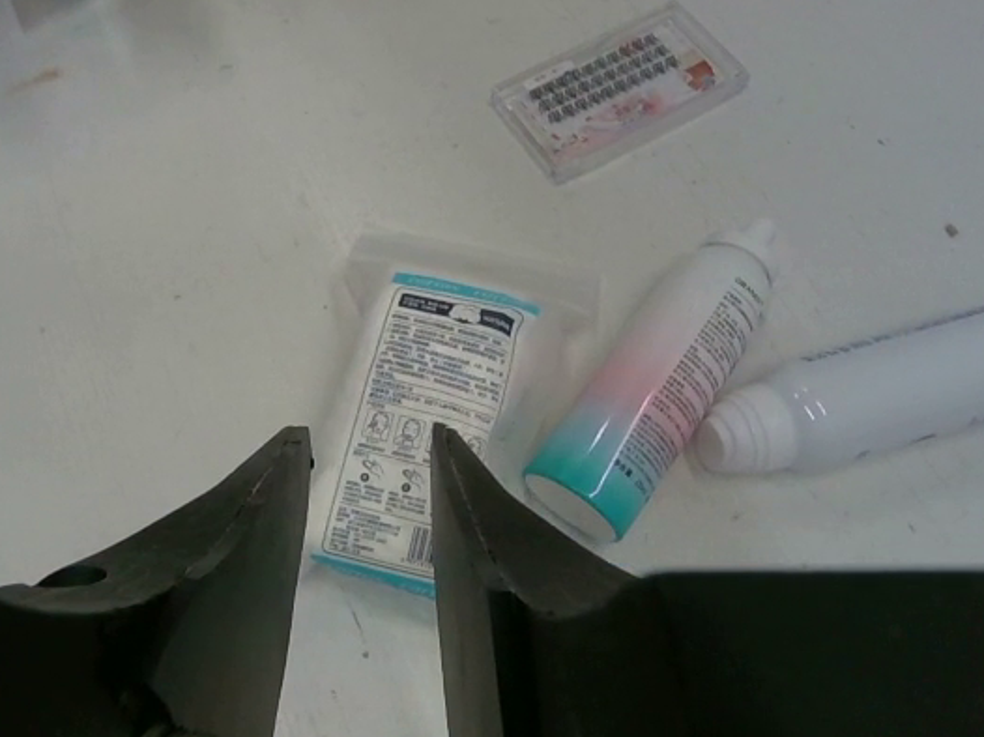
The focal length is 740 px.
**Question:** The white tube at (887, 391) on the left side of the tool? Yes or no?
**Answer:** No.

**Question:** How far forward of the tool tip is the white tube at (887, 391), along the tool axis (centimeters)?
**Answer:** 8.5cm.

